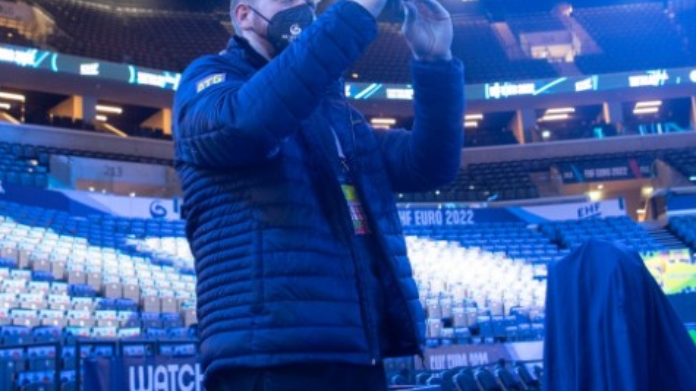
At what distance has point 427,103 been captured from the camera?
6.10 feet

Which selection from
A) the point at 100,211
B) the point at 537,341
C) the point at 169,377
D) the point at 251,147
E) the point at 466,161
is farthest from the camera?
the point at 466,161

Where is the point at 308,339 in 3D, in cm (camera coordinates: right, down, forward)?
(-6, 22, 146)

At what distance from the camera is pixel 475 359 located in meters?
12.9

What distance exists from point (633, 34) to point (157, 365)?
3074 cm

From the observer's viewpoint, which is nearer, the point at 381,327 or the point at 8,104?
the point at 381,327

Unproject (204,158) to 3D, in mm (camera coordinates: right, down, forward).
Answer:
(-231, -60, 1529)

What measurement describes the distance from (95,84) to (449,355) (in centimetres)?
1901

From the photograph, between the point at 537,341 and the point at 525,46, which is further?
the point at 525,46

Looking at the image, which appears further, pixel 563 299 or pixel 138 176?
pixel 138 176

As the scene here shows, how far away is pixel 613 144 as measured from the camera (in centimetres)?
3229

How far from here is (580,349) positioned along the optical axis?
7.02 ft

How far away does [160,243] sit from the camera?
20.4 m

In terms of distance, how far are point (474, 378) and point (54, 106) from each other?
25.0 metres

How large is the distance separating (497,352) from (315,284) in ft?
40.1

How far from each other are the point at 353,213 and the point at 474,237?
78.3ft

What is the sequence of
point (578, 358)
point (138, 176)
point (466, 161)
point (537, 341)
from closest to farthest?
point (578, 358) → point (537, 341) → point (138, 176) → point (466, 161)

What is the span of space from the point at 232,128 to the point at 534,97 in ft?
107

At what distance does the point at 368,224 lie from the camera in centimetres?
170

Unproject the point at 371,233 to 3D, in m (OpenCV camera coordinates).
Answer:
(0.04, 0.07, 1.69)

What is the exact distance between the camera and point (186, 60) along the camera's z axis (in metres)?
30.2

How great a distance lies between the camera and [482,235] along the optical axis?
25.9 m

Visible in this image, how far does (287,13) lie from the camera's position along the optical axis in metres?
1.73
